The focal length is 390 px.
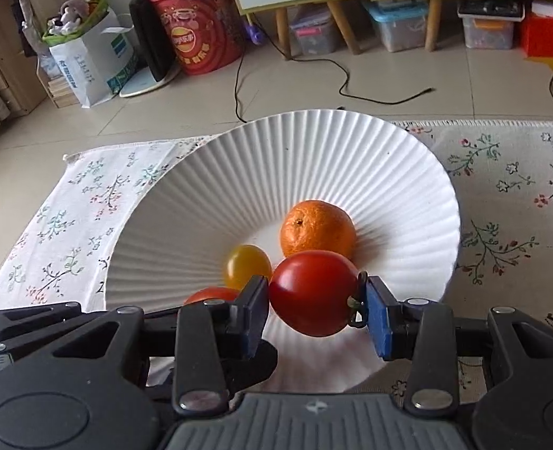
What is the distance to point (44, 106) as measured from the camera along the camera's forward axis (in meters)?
1.733

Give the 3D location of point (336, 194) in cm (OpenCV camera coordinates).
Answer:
(3.7, -1.9, 24.5)

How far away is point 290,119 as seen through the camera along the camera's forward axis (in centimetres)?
27.3

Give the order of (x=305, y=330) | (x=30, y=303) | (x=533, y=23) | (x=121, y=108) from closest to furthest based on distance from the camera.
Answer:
1. (x=305, y=330)
2. (x=30, y=303)
3. (x=533, y=23)
4. (x=121, y=108)

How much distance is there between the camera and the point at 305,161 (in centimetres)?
26.3

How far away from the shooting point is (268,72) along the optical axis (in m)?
1.125

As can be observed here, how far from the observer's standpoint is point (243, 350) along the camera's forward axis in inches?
4.00

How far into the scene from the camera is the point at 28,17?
118.8 cm

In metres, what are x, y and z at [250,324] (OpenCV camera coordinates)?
(-0.007, 0.027, 0.106)

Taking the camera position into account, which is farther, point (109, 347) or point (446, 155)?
point (446, 155)

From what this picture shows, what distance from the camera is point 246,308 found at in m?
0.110

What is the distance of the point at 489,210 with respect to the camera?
0.221 meters

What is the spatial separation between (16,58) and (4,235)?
1155 mm

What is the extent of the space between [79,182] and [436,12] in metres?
0.937

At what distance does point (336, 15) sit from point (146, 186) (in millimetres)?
873

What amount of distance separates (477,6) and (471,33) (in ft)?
0.279

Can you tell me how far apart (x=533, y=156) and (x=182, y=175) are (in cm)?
25.3

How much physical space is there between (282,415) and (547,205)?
9.19 inches

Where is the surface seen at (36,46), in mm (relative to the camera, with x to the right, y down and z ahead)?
(-1028, -709, 1292)

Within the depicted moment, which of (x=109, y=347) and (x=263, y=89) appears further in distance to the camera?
(x=263, y=89)

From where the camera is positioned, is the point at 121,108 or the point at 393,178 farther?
the point at 121,108

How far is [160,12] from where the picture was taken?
3.689 feet

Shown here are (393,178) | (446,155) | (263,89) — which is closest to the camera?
(393,178)
